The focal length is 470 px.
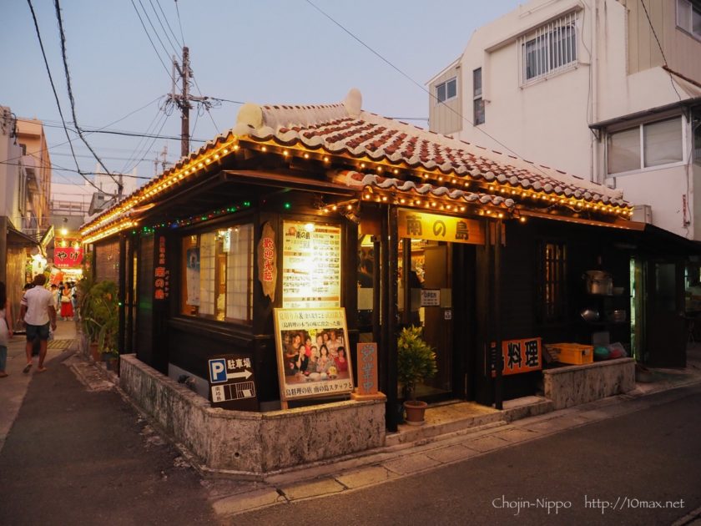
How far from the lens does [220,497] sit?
4.92 metres

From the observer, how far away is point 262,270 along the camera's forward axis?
6.45 m

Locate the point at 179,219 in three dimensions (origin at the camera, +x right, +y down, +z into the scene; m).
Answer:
(-3.39, -0.87, 9.30)

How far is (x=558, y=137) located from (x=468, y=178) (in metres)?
12.0

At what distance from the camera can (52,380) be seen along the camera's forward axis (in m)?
10.8

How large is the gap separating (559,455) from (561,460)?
7.8 inches

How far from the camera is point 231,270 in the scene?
25.7 ft

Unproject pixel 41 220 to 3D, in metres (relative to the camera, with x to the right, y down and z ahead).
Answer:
(-25.51, -3.55, 38.78)

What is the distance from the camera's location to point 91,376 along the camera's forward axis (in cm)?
1130

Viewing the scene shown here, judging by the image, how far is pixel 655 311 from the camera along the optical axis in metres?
12.7

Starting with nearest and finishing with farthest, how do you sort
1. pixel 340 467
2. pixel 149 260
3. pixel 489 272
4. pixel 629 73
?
pixel 340 467 < pixel 489 272 < pixel 149 260 < pixel 629 73

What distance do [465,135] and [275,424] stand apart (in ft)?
63.7

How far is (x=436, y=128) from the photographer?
950 inches

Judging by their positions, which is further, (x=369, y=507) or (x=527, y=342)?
(x=527, y=342)

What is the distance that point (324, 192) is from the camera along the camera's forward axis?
5832mm

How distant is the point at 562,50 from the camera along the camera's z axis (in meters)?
17.7

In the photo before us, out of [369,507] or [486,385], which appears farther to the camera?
[486,385]

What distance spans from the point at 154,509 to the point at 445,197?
509 cm

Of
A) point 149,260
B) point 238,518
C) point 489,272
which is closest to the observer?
point 238,518

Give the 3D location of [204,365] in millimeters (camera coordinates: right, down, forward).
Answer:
(-2575, 1808, 8312)

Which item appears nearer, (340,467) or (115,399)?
(340,467)

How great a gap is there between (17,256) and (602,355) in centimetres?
2149

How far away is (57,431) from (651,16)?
19.7m
